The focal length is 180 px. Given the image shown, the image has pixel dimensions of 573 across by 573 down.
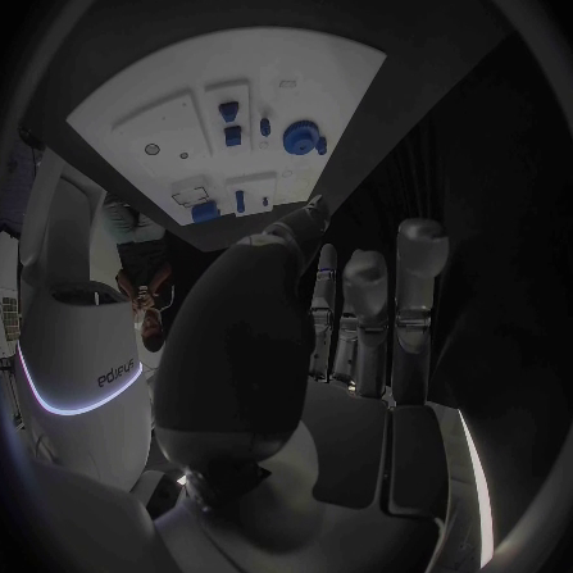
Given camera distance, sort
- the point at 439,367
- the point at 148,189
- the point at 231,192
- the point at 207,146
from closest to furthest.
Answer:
the point at 207,146 → the point at 148,189 → the point at 231,192 → the point at 439,367

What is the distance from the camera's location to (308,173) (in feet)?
1.192

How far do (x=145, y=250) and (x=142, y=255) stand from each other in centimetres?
3.7

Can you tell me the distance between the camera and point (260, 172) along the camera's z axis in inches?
12.89

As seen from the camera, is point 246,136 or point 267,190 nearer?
point 246,136

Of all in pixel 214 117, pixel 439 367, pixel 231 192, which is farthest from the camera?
pixel 439 367

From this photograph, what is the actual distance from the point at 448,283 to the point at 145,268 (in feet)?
6.373

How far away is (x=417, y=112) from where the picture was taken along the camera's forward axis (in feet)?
0.606

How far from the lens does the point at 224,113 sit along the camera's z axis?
0.528 feet

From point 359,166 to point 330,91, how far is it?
0.697 ft

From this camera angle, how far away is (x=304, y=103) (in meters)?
0.188

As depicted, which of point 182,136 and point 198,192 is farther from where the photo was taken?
point 198,192

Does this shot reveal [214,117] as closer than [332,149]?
Yes

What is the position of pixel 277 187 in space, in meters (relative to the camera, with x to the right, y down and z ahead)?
(-0.024, -0.194, 0.398)

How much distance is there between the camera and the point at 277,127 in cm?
22.5

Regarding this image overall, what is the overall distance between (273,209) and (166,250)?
1089 mm

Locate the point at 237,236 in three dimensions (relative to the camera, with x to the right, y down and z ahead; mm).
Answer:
(-201, -163, 683)

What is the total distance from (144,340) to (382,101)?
5.351 feet

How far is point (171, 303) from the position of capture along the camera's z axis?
1250 mm

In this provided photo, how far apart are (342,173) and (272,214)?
0.844 feet

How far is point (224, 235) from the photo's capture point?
0.631 m

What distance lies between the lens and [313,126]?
0.224 meters

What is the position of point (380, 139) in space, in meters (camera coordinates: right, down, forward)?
(0.183, -0.234, 0.262)
